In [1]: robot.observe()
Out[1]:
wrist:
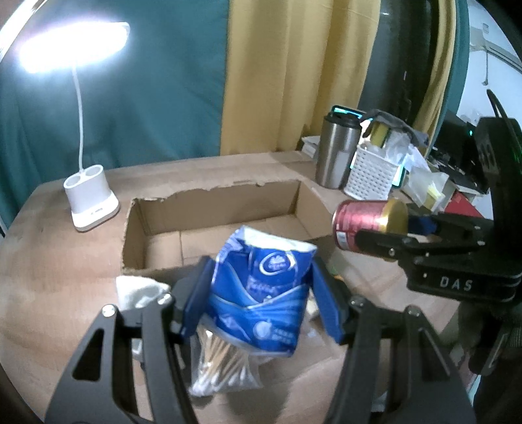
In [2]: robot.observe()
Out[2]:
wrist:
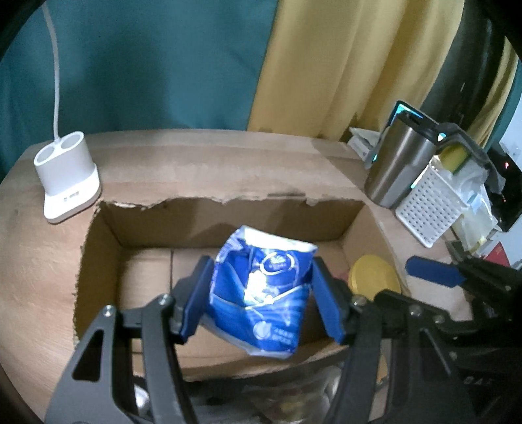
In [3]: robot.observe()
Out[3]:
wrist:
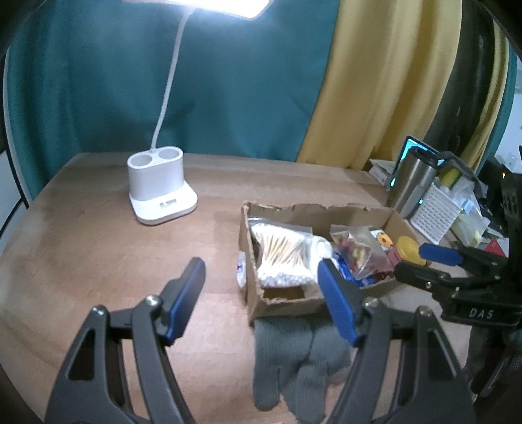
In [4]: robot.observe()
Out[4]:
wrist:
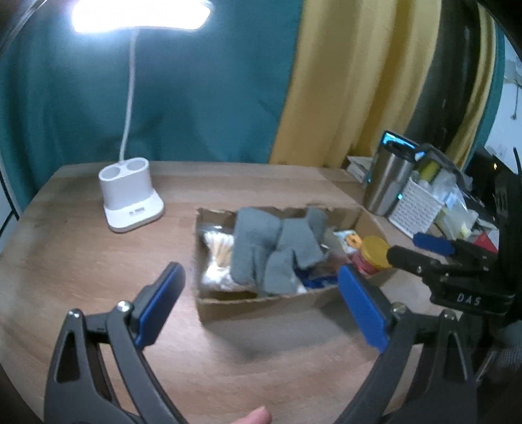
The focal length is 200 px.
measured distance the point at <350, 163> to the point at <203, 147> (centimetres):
44.5
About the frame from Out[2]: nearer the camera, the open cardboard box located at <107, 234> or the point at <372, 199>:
open cardboard box located at <107, 234>
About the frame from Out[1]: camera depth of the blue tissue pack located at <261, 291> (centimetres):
10.3
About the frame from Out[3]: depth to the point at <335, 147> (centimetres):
48.7
